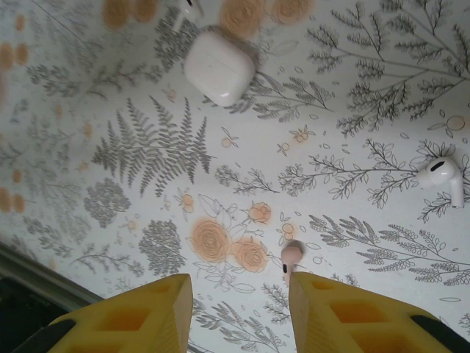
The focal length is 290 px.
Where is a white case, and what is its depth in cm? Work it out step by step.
Pixel: (219, 69)
Endpoints: (201, 91), (234, 46)
Apparent size = √((234 − 201)² + (91 − 46)²) = 56 px
True size ≈ 4.3 cm
Distance = focal length × true size ÷ apparent size = 290 × 4.3 ÷ 56 = 22.3 cm
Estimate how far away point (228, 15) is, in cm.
23.5
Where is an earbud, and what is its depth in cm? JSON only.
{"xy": [441, 170], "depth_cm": 16.6}
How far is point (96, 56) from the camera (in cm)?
30.9
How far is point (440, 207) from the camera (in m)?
0.181
